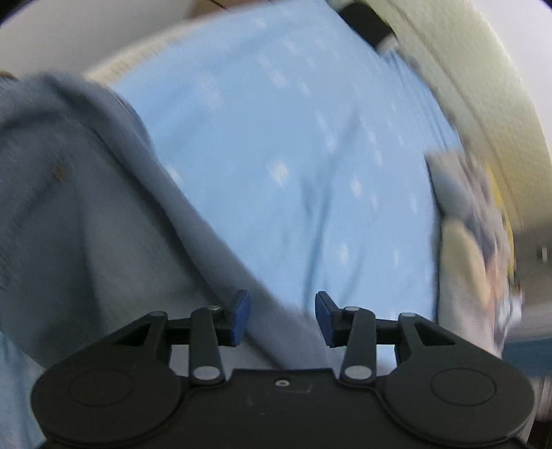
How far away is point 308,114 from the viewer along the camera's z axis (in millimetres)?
410

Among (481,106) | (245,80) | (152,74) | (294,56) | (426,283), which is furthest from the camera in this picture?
(481,106)

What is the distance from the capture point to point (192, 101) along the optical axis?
29.4 centimetres

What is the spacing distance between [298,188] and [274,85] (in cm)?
19.3

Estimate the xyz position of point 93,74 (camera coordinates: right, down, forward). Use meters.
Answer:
(-0.258, -0.219, 0.224)

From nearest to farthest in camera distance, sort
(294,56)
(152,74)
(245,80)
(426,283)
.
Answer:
(152,74), (245,80), (294,56), (426,283)

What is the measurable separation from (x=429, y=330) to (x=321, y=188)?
1.063 ft

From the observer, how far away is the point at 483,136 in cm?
95.9

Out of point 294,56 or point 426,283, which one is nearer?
point 294,56

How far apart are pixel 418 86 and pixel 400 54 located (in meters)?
0.191

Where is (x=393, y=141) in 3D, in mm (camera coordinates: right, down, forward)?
(275, -234, 569)

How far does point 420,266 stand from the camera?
502 millimetres

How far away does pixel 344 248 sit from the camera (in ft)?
1.253

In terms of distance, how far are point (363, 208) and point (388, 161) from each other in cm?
18.2

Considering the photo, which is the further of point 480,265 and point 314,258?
point 480,265

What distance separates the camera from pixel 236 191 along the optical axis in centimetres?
30.4

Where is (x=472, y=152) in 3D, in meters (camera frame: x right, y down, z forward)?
(1.024, -0.444, 1.058)

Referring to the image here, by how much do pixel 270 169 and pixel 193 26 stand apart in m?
0.320

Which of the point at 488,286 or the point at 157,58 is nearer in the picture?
the point at 157,58

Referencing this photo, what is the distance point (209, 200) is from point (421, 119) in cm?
83.9

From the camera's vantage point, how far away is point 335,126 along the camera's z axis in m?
0.445

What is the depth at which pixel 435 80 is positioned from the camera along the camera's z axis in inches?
35.66

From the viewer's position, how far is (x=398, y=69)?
810mm
